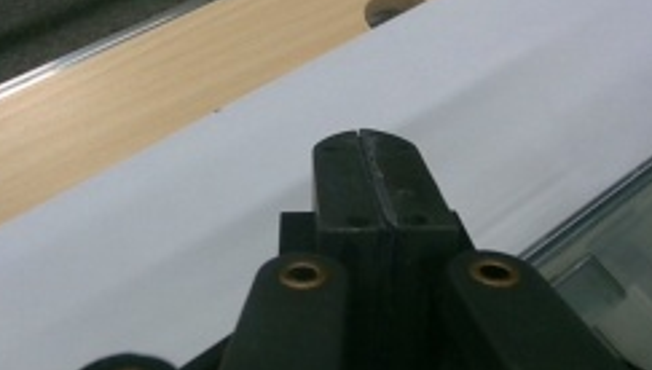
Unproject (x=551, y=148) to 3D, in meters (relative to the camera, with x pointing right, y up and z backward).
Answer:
(0.121, 0.020, -0.315)

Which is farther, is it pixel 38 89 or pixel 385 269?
pixel 38 89

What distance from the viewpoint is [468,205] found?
11.57 inches

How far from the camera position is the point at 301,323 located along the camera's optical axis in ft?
0.215

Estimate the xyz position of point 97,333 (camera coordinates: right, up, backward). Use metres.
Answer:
(-0.099, -0.064, -0.254)

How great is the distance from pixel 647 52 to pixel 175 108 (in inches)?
11.45

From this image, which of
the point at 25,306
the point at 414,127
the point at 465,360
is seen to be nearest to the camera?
the point at 465,360

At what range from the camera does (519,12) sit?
36.9 cm

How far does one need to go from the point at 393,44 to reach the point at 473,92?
0.187 feet

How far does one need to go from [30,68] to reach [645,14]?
1180mm

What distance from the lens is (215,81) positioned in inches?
13.97

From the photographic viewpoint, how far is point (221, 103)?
34.7 centimetres

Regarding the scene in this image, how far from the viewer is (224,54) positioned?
366 millimetres

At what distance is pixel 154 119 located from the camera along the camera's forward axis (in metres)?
0.339

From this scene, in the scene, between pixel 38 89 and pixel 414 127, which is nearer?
pixel 414 127

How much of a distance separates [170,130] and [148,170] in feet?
0.153

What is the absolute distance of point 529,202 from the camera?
0.297 m

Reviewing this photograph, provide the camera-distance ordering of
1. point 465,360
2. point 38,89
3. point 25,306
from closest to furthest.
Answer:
1. point 465,360
2. point 25,306
3. point 38,89

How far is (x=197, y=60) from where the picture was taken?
0.364 m

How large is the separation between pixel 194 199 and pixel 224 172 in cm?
2.1

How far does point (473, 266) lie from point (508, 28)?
0.321 metres

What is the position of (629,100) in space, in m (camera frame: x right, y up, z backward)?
(0.174, 0.049, -0.335)

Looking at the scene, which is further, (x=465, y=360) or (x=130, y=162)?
(x=130, y=162)
